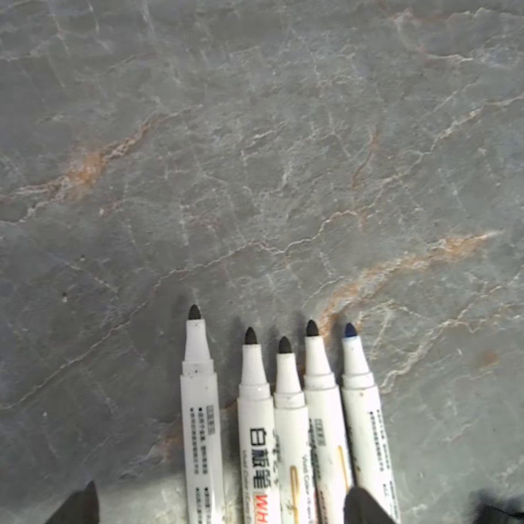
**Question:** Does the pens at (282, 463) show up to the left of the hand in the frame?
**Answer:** No

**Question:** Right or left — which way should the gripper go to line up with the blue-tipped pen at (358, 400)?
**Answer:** Right

